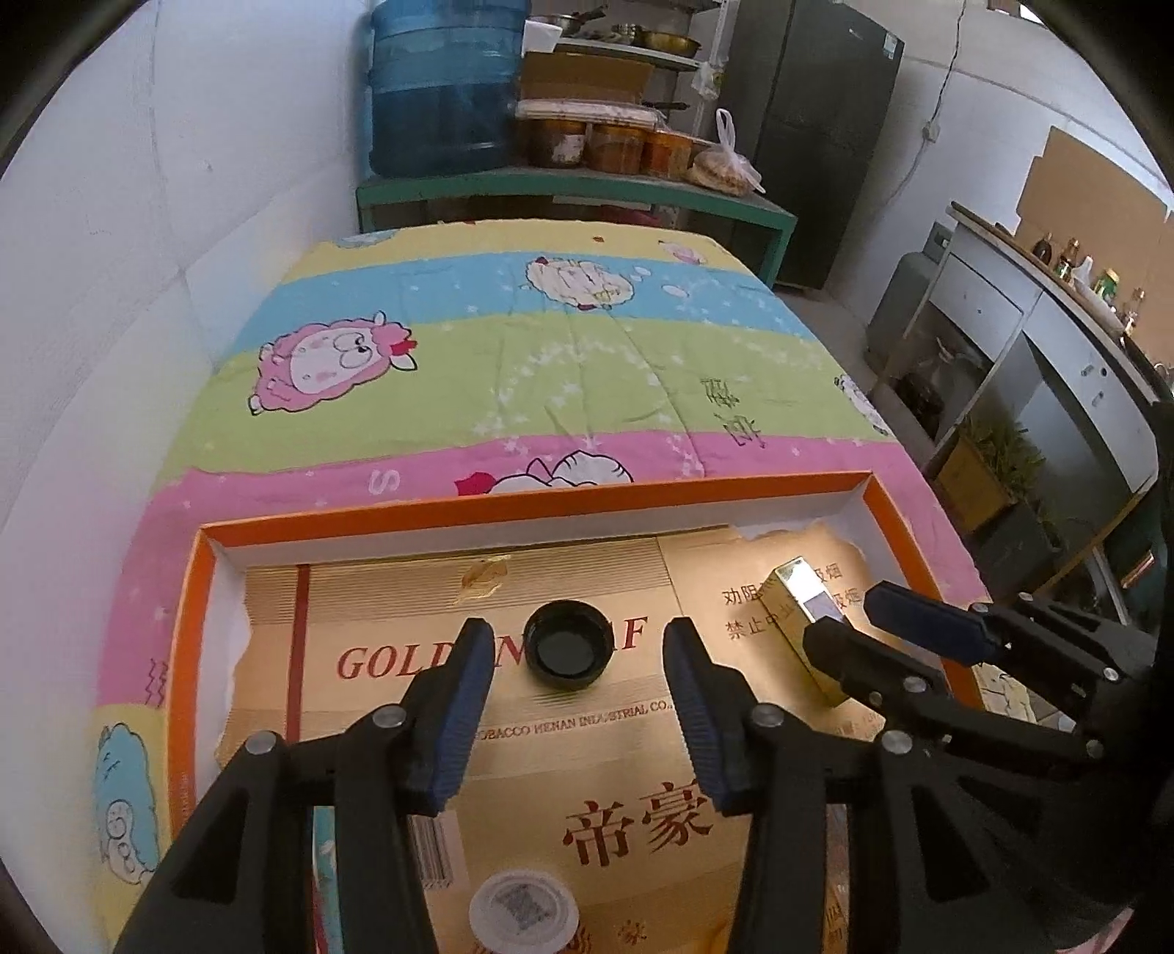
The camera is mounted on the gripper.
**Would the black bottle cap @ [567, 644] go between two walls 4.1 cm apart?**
yes

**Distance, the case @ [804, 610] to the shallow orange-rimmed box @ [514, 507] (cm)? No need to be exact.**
~11 cm

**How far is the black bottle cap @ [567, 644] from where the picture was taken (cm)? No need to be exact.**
~15 cm

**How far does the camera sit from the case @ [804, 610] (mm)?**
~153 mm

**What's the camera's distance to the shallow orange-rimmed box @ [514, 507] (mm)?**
~159 mm

